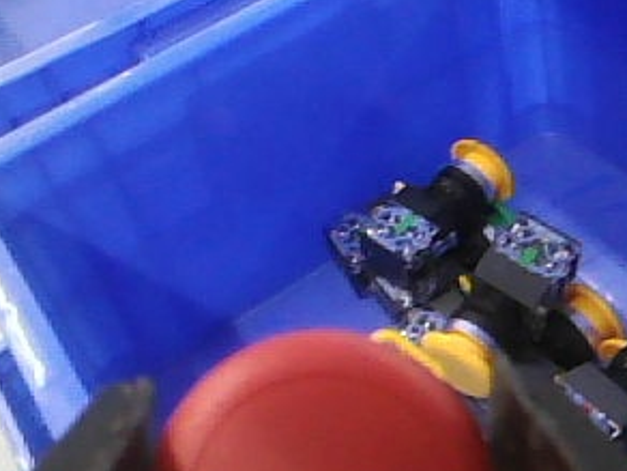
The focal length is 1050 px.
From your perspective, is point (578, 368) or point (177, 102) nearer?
point (578, 368)

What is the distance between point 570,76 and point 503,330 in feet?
0.58

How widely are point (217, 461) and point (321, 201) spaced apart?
17.24 inches

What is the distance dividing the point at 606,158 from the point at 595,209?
0.04 m

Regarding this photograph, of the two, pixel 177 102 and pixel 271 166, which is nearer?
pixel 177 102

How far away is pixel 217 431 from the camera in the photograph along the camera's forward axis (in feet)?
0.36

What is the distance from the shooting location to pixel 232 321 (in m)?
0.56

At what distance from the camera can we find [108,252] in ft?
1.61

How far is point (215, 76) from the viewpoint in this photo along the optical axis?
0.47m

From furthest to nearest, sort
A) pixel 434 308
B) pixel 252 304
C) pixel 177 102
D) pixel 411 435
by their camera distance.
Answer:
pixel 252 304, pixel 434 308, pixel 177 102, pixel 411 435

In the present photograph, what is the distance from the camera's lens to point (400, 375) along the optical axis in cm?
11.3

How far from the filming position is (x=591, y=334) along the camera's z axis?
47.7cm

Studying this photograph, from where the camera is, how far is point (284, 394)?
0.11 meters

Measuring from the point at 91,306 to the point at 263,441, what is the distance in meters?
0.41

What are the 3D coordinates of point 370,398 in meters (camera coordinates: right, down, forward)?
(0.006, 0.017, 0.112)

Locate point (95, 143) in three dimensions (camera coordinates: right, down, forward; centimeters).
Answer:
(-9.5, -4.0, 45.7)

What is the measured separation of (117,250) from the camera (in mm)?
494

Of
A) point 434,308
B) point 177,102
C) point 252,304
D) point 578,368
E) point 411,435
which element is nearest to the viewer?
point 411,435

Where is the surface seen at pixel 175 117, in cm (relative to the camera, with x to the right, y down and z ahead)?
(-6.2, -5.3, 47.1)

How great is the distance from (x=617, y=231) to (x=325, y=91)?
0.551 ft

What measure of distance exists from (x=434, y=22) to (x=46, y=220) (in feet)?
0.70

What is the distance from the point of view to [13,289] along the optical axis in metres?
0.38

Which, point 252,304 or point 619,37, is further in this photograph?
point 252,304
